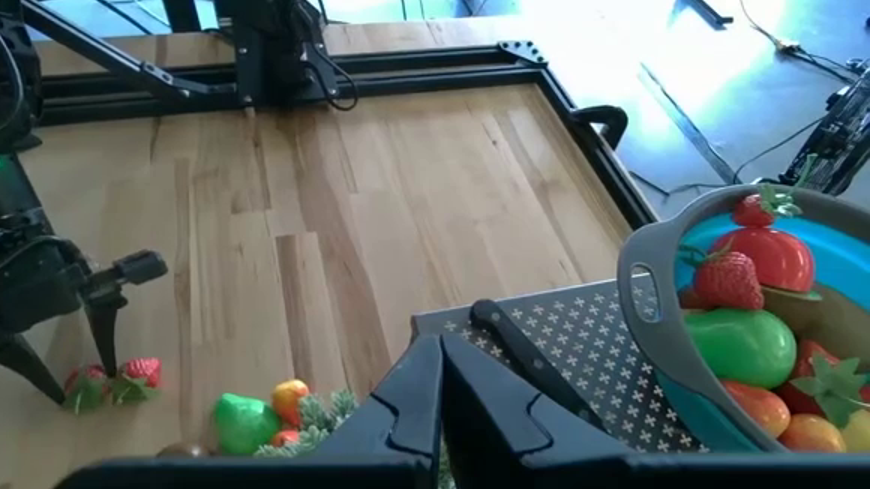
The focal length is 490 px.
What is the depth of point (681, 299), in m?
0.286
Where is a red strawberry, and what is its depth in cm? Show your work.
Position in the image: (725, 279)
Edges: (727, 307), (732, 252)
Size in pixels = sqrt((732 - 727)^2 + (307 - 252)^2) = 55 px
Actual size ≈ 3.1 cm
Depth = focal length * actual size / size in pixels = 490 * 3.1 / 55 = 27.6 cm
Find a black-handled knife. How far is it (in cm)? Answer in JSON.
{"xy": [488, 317], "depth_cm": 31.6}
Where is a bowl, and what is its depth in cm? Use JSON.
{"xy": [831, 227], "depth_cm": 31.1}
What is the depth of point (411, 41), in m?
0.751
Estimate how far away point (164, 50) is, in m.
0.686
